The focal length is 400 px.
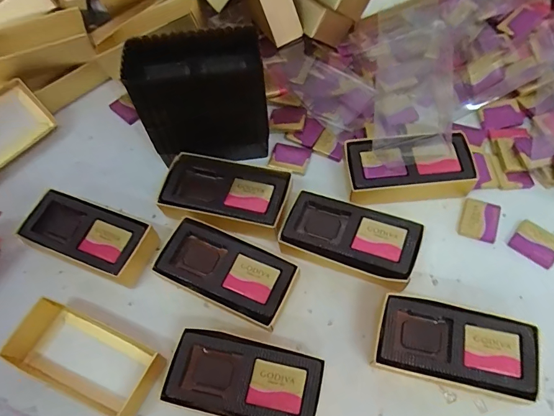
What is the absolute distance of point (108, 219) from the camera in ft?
1.190

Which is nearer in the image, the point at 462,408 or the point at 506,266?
the point at 462,408

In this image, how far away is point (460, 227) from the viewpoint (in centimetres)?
36.3

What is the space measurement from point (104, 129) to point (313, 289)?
0.303 meters

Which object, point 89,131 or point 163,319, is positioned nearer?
point 163,319

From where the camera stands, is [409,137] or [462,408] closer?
[462,408]

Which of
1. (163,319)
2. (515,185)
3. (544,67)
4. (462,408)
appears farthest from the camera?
(544,67)

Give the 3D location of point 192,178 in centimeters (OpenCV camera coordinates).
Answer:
(-8.0, -2.7, 38.3)

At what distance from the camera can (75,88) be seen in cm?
47.9

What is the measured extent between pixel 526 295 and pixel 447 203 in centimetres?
10.6

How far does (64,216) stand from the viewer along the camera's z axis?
369 millimetres

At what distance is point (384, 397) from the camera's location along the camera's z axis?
0.296 metres

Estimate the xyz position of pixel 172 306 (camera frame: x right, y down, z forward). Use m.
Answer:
(-0.094, 0.089, 0.348)

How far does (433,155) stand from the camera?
375 mm

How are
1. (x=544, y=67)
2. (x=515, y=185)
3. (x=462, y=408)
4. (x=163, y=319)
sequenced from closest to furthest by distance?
1. (x=462, y=408)
2. (x=163, y=319)
3. (x=515, y=185)
4. (x=544, y=67)

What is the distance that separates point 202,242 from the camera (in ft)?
1.134

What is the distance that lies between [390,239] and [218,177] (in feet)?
0.552

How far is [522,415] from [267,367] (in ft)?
0.643

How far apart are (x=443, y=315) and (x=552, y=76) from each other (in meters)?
0.298

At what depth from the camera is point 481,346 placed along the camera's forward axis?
28.3 cm

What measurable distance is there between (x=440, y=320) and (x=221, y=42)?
0.300 metres

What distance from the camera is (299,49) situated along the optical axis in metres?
0.455

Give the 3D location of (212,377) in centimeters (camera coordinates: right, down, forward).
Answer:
(-4.9, 12.7, 28.6)
